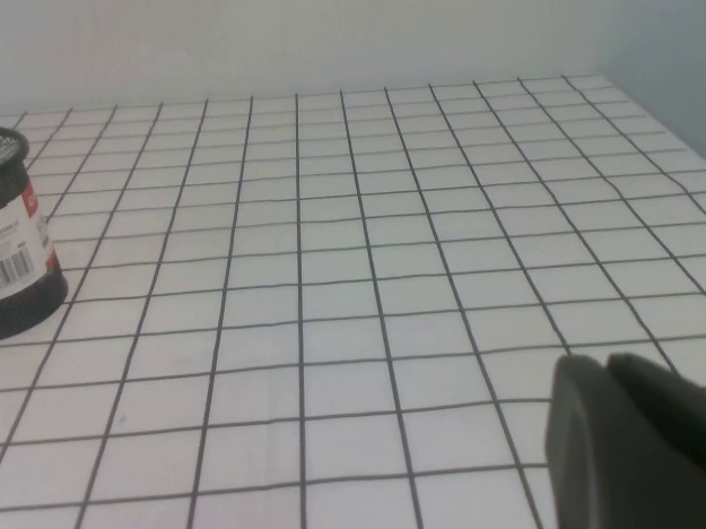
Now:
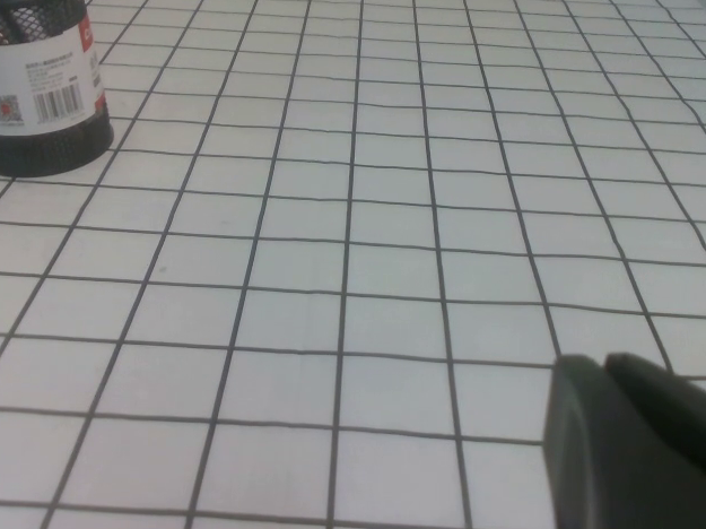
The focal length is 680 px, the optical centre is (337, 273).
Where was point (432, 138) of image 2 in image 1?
[373, 247]
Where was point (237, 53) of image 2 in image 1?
[183, 188]
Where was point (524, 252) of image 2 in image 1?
[471, 351]
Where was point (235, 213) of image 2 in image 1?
[191, 349]
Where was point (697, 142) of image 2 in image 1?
[622, 218]
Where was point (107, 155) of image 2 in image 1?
[63, 309]
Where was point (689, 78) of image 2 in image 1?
[607, 155]
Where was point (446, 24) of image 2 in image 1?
[377, 133]
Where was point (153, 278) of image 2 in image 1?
[113, 431]
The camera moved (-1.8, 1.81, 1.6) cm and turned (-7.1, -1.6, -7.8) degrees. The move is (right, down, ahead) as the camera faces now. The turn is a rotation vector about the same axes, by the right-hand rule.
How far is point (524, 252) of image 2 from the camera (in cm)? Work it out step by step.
In image 1: (471, 351)
Lens distortion: small
Without the rotation = (471, 351) rotated by (7.1, 1.6, 7.8) degrees = (484, 286)
Shift in x = 484 - 524 = -40 px
Pixels from centre = 484 - 337 = 147 px
Depth = (focal length · move right - pixels from centre · move ahead) / shift = (680 · (-1.8) - 147 · 1.6) / (-40) = (-1224 - 235.2) / (-40) = -1459.2 / (-40) = 36.5 cm
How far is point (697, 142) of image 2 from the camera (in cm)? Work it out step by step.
In image 1: (622, 218)
Lens distortion: small
Without the rotation = (622, 218) rotated by (7.1, 1.6, 7.8) degrees = (660, 173)
Shift in x = 660 - 697 = -37 px
Pixels from centre = 660 - 337 = 323 px
Depth = (focal length · move right - pixels from centre · move ahead) / shift = (680 · (-1.8) - 323 · 1.6) / (-37) = (-1224 - 516.8) / (-37) = -1740.8 / (-37) = 47.0 cm
